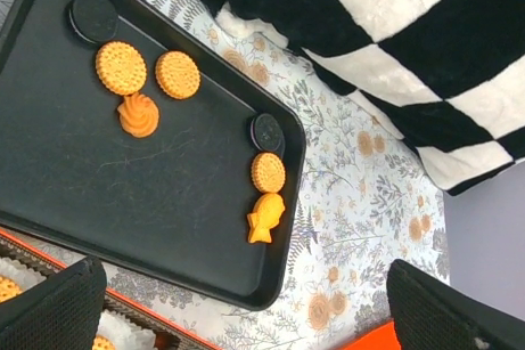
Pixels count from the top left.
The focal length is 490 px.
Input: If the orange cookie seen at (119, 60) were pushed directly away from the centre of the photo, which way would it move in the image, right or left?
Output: left
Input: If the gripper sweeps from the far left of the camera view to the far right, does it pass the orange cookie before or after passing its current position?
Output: before
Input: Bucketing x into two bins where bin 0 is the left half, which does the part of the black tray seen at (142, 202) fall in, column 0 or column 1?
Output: column 0
